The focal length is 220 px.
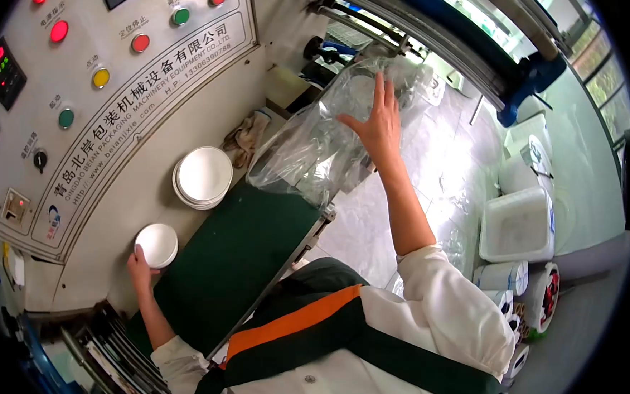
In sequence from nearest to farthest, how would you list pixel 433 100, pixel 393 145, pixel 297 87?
pixel 393 145 → pixel 297 87 → pixel 433 100

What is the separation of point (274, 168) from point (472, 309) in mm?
469

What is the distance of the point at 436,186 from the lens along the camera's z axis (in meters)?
1.585

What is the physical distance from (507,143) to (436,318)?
2.802 meters

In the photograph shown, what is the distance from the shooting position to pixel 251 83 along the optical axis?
469 mm

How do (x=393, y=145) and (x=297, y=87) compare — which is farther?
(x=297, y=87)

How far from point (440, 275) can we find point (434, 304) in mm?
66

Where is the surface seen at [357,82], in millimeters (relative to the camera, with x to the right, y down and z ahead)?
(123, -316, 550)

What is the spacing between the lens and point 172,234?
42.8 centimetres

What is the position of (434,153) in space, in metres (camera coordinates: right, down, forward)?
(1.033, -0.356, 1.666)

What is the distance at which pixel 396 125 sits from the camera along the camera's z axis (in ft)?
1.145

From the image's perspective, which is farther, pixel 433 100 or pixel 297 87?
pixel 433 100

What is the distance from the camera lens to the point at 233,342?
25.8 centimetres

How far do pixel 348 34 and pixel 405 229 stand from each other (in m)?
2.016

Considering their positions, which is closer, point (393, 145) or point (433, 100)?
point (393, 145)

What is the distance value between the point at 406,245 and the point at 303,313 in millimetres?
213

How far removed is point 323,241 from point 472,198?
138.3 centimetres

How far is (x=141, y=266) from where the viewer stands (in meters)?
0.343

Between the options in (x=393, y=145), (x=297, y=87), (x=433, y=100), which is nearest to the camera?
(x=393, y=145)

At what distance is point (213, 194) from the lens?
0.437m

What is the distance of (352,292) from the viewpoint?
269 millimetres

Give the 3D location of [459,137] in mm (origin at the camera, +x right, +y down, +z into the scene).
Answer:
(1441, -555, 1787)

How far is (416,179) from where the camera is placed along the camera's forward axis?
61.48 inches
